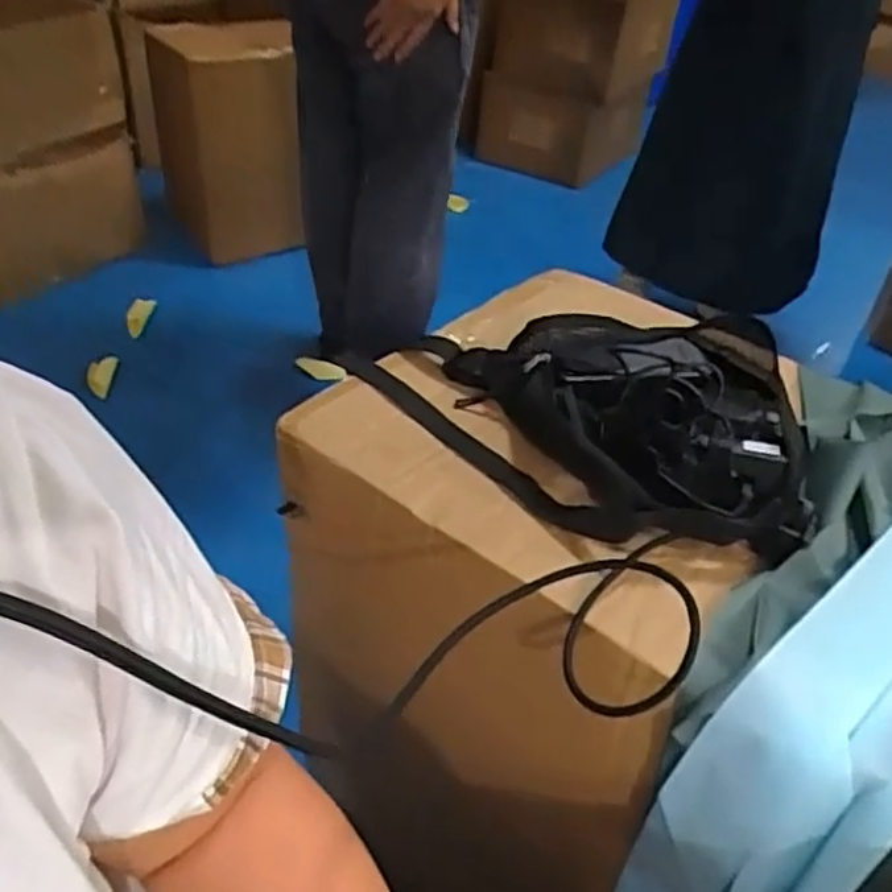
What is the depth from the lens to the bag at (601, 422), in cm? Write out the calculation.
Edges: (338, 363), (779, 369)
True span across the line of sight ≈ 34.9 cm
Span in pixels = √((779 - 338)² + (369 - 363)²) = 441 px
Focal length ≈ 830 px
Depth = focal length × true span / span in pixels = 830 × 34.9 / 441 = 65.7 cm
